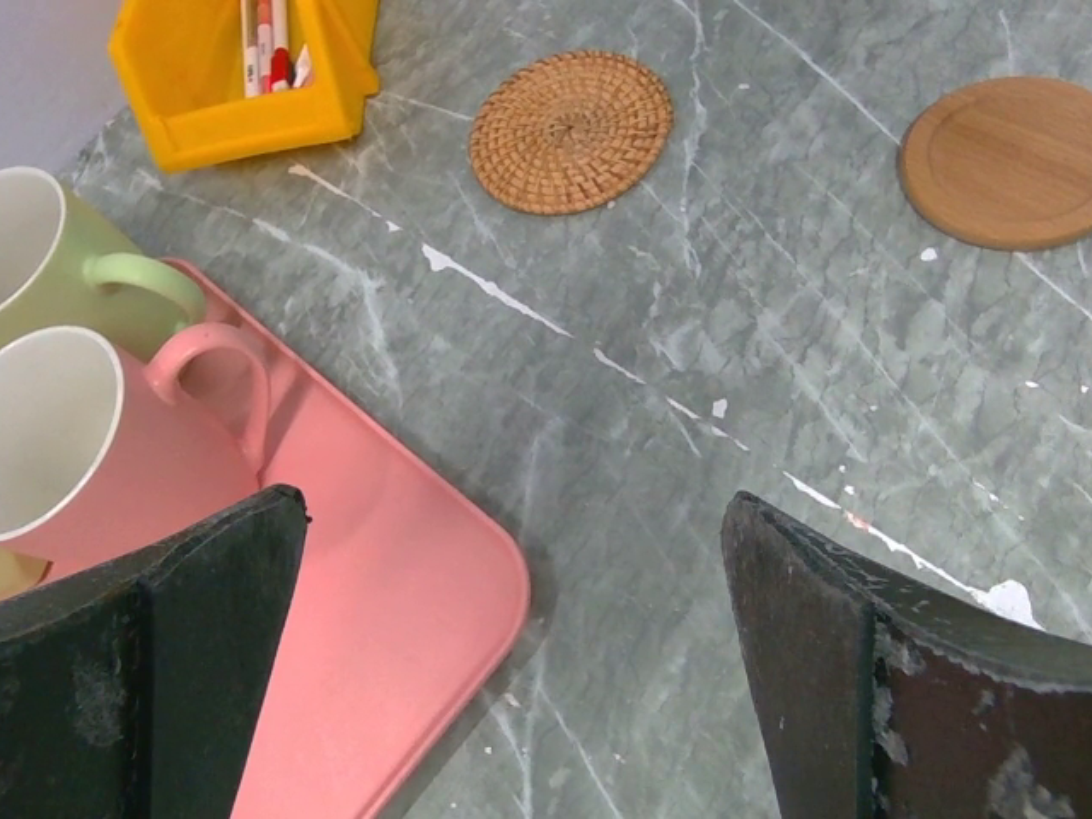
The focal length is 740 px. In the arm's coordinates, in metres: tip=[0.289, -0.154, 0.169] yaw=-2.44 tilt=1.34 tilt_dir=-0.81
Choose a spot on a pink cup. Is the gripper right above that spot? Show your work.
Pink cup: pixel (45, 447)
Where the gripper would land: (625, 627)
Offset right in the image ≈ -0.220 m
Offset up in the image ≈ 0.065 m
Image right, in the arm's axes = (cos(yaw), sin(yaw)) = (cos(-2.44), sin(-2.44)) = (-0.764, -0.645)
Image up, in the arm's axes = (-sin(yaw), cos(yaw)) = (0.645, -0.764)
Move = offset right * image right + offset up * image up = -0.220 * (-0.764, -0.645) + 0.065 * (0.645, -0.764) = (0.210, 0.092) m
Target = tip + move = (0.289, -0.154) + (0.210, 0.092) = (0.499, -0.062) m
Distance to move = sqrt(0.210^2 + 0.092^2) = 0.229 m
Lined up (within 0.02 m)? 0.229 >= 0.02, so no
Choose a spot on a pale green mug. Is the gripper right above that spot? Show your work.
Pale green mug: pixel (36, 282)
Where the gripper would land: (625, 627)
Offset right in the image ≈ -0.212 m
Offset up in the image ≈ 0.122 m
Image right, in the arm's axes = (cos(yaw), sin(yaw)) = (cos(-2.44), sin(-2.44)) = (-0.764, -0.645)
Image up, in the arm's axes = (-sin(yaw), cos(yaw)) = (0.645, -0.764)
Move = offset right * image right + offset up * image up = -0.212 * (-0.764, -0.645) + 0.122 * (0.645, -0.764) = (0.241, 0.044) m
Target = tip + move = (0.289, -0.154) + (0.241, 0.044) = (0.530, -0.110) m
Distance to move = sqrt(0.241^2 + 0.044^2) = 0.245 m
Lined up (within 0.02 m)? 0.245 >= 0.02, so no
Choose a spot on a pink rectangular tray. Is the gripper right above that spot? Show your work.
Pink rectangular tray: pixel (412, 589)
Where the gripper would land: (625, 627)
Offset right in the image ≈ -0.089 m
Offset up in the image ≈ 0.017 m
Image right, in the arm's axes = (cos(yaw), sin(yaw)) = (cos(-2.44), sin(-2.44)) = (-0.764, -0.645)
Image up, in the arm's axes = (-sin(yaw), cos(yaw)) = (0.645, -0.764)
Move = offset right * image right + offset up * image up = -0.089 * (-0.764, -0.645) + 0.017 * (0.645, -0.764) = (0.079, 0.044) m
Target = tip + move = (0.289, -0.154) + (0.079, 0.044) = (0.368, -0.110) m
Distance to move = sqrt(0.079^2 + 0.044^2) = 0.090 m
Lined up (within 0.02 m)? 0.090 >= 0.02, so no
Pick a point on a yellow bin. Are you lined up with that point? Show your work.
Yellow bin: pixel (207, 127)
Where the gripper would land: (625, 627)
Offset right in the image ≈ -0.210 m
Offset up in the image ≈ 0.263 m
Image right, in the arm's axes = (cos(yaw), sin(yaw)) = (cos(-2.44), sin(-2.44)) = (-0.764, -0.645)
Image up, in the arm's axes = (-sin(yaw), cos(yaw)) = (0.645, -0.764)
Move = offset right * image right + offset up * image up = -0.210 * (-0.764, -0.645) + 0.263 * (0.645, -0.764) = (0.330, -0.065) m
Target = tip + move = (0.289, -0.154) + (0.330, -0.065) = (0.619, -0.219) m
Distance to move = sqrt(0.330^2 + (-0.065)^2) = 0.336 m
Lined up (within 0.02 m)? 0.336 >= 0.02, so no
